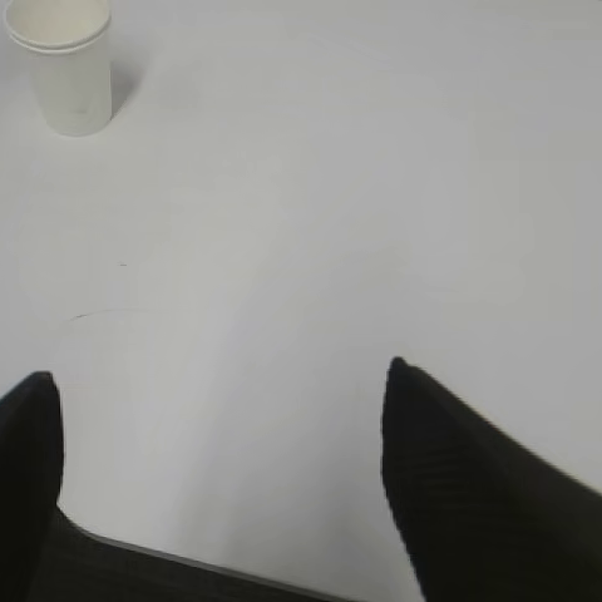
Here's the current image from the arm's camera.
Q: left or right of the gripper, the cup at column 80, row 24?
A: Pretty sure it's left.
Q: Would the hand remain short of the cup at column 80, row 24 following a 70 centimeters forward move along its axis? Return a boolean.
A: false
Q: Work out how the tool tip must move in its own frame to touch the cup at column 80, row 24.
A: It's 9.7 centimeters to the left, 5.5 centimeters up and 39.6 centimeters forward in the gripper's frame.
